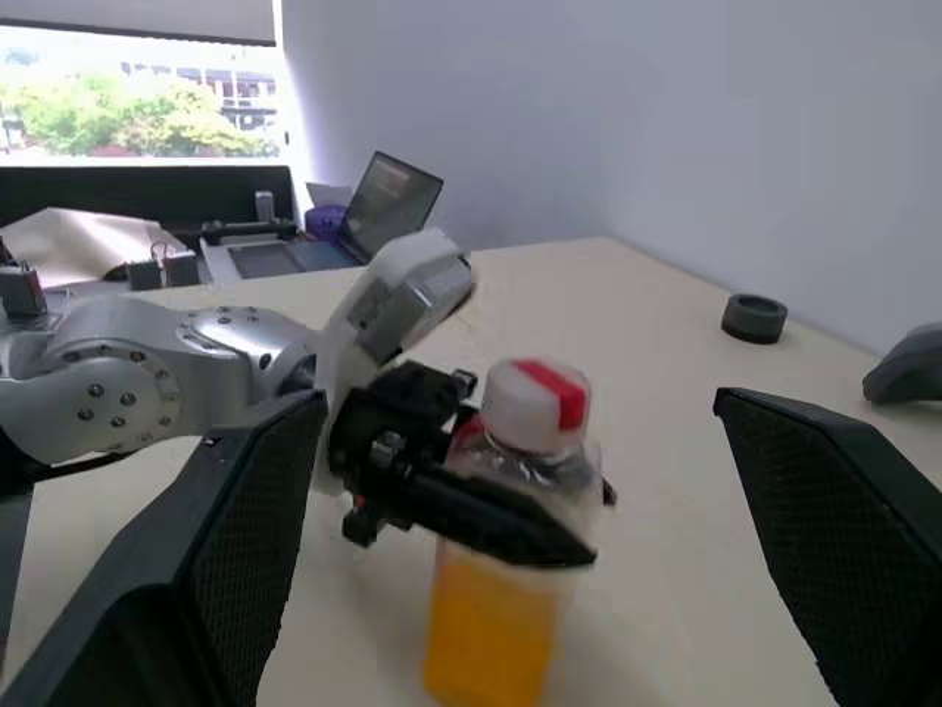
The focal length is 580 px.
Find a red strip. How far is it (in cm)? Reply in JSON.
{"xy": [570, 394], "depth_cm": 19.1}
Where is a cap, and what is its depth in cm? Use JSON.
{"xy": [535, 405], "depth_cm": 18.9}
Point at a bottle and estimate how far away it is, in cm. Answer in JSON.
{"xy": [548, 463], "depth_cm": 19.7}
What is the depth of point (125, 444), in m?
0.246
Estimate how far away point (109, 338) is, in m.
0.232
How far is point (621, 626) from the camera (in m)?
0.308
